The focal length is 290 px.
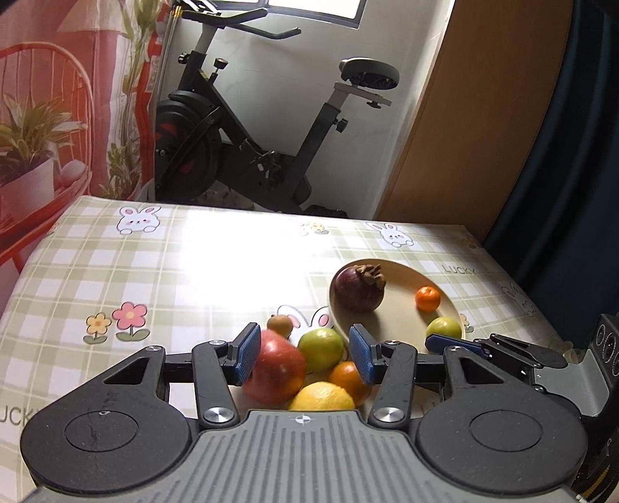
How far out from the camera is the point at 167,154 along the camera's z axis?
3.572 ft

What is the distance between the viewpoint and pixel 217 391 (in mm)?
71

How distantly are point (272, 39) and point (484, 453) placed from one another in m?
1.339

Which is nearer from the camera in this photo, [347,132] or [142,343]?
[142,343]

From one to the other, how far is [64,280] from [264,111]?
119.9 centimetres

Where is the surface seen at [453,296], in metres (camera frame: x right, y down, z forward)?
(0.250, 0.059, 0.437)

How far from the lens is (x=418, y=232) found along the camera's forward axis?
586mm

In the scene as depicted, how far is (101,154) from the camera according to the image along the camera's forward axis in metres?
0.589

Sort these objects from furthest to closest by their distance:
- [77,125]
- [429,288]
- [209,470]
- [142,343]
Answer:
[77,125], [429,288], [142,343], [209,470]

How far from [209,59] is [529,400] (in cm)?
126.2

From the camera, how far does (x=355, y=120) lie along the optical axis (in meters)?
1.210

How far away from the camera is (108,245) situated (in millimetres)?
342

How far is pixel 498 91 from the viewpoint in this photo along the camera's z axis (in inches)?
18.76

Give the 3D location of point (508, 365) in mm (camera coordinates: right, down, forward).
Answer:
(172, 87, 188)

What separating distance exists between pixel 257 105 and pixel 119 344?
1262 millimetres

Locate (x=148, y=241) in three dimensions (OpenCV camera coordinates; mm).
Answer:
(-221, -29, 371)

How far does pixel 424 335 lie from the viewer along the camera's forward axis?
0.349m

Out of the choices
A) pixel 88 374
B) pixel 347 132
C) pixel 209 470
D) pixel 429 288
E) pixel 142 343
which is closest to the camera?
pixel 209 470

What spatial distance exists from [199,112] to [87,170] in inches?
23.63

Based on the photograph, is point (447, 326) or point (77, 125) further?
point (77, 125)

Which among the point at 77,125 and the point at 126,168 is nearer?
the point at 77,125

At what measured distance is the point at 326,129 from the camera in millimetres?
943

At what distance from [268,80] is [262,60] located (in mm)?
104
